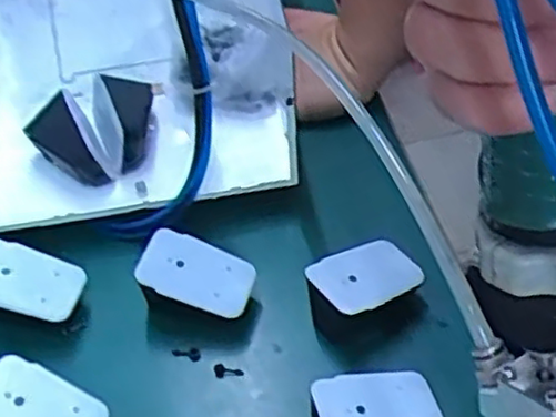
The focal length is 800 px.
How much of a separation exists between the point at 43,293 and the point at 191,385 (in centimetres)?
10.9

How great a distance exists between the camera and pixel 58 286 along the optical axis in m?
0.504

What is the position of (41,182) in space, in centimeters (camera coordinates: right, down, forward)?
(-17.1, -1.9, 57.9)

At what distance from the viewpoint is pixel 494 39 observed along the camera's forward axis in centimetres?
18.6

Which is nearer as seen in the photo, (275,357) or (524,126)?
(524,126)

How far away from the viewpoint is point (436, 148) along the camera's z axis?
666 millimetres

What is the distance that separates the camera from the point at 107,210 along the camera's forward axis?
546mm

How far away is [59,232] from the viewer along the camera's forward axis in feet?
1.786

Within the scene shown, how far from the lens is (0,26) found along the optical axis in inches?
24.62

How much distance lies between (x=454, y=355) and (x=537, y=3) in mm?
343

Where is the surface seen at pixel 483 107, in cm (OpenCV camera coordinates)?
(5.1, -2.5, 19.7)

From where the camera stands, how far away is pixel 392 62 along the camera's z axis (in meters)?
0.610

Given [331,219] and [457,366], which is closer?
[457,366]

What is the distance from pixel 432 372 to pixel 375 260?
0.250 ft

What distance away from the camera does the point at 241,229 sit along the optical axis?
554mm

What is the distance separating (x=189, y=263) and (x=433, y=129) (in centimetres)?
26.1

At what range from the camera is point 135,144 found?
55.0 centimetres

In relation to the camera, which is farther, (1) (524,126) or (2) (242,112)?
(2) (242,112)

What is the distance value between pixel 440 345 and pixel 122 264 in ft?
0.713

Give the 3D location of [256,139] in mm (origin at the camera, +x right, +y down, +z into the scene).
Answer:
(-16, -52, 605)

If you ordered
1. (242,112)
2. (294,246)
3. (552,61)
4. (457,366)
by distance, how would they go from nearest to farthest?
(552,61), (457,366), (294,246), (242,112)

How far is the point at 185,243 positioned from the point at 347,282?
107mm

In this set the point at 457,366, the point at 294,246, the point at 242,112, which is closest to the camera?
the point at 457,366
